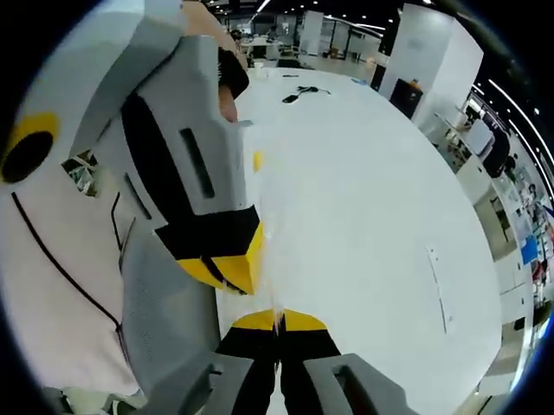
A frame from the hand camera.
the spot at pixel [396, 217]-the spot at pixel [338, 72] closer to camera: The spot at pixel [396, 217]
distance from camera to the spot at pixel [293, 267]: 0.370 m
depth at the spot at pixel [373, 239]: 0.411 m
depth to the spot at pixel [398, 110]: 0.919 m
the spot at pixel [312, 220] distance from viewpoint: 0.425 m
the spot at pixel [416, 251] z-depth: 0.401 m
